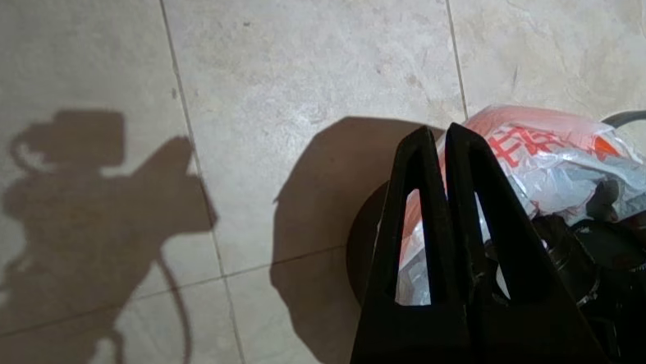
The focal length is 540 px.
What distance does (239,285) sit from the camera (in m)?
0.588

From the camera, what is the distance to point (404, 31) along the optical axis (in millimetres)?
599

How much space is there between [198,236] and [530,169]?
0.376 metres

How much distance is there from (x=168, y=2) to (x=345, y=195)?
27.1cm

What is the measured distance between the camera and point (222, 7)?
56.5 cm

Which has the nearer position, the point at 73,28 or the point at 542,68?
the point at 73,28

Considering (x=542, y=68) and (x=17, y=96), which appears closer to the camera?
(x=17, y=96)

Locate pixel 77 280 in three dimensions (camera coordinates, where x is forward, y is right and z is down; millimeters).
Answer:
(559, -238, 96)

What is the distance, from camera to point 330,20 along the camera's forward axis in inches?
23.02

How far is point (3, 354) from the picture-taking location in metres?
0.553

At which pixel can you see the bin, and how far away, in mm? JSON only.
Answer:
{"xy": [359, 251], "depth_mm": 594}

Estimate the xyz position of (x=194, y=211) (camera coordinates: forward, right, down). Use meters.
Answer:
(0.574, -0.131, 0.030)

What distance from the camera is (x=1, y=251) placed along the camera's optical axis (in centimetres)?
54.4

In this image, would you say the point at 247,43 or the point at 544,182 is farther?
the point at 247,43

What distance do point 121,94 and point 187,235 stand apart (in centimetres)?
15.4

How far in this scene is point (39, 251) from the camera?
55.1cm

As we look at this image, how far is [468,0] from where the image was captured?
609mm

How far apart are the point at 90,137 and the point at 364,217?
11.35 inches
